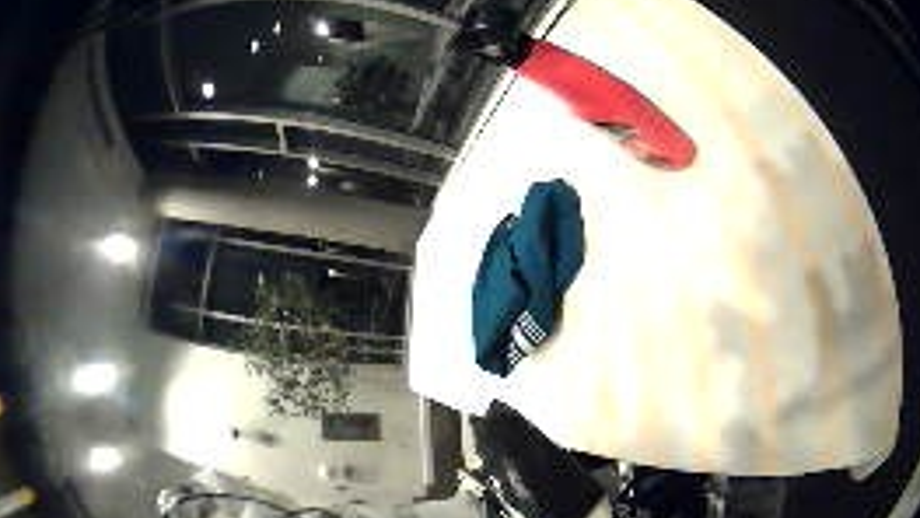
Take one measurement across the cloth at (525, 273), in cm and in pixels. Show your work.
Actual span ≈ 32.4 cm
Edge pixels: (485, 369), (564, 182)
Apparent span = √((564 - 485)² + (369 - 182)²) = 203 px
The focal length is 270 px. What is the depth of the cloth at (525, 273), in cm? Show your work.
Depth = focal length × actual span / apparent span = 270 × 32.4 / 203 = 43.1 cm
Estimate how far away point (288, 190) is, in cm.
241.4
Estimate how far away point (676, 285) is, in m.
0.256
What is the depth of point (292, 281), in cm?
213.7
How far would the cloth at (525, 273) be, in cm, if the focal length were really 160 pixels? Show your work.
Depth = focal length × actual span / apparent span = 160 × 32.4 / 203 = 25.5 cm
